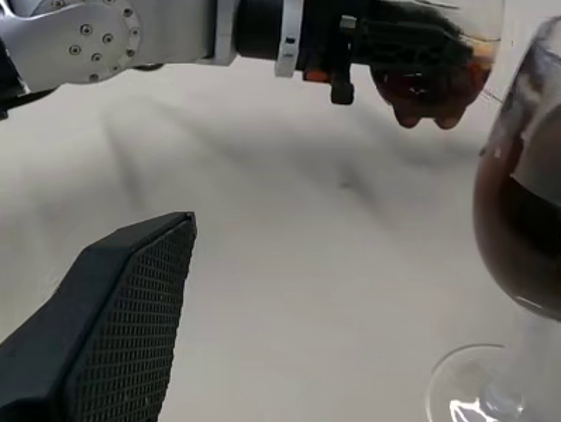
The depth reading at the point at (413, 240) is 31.7 cm.
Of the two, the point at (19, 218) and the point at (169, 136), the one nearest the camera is the point at (19, 218).
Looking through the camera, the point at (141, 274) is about 8.0 cm away.
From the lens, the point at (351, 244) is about 31.7 cm away.
